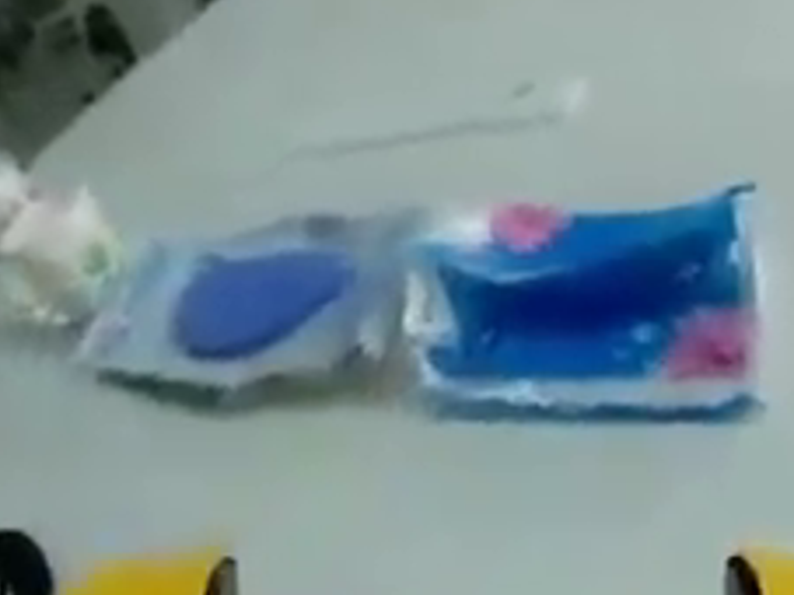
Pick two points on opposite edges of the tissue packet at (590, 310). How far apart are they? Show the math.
True size ~ 13.6 cm
Edges: (403, 322), (752, 301)
Size in the image = sqrt((752 - 403)**2 + (322 - 301)**2) = 350 px
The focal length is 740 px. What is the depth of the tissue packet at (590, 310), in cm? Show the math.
Depth = focal length * true size / size in the image = 740 * 13.6 / 350 = 28.8 cm
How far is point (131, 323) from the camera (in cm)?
40.4
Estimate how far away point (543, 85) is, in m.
0.468
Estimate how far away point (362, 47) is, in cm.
65.9
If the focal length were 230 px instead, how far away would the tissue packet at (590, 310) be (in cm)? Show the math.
Depth = focal length * true size / size in the image = 230 * 13.6 / 350 = 8.9 cm
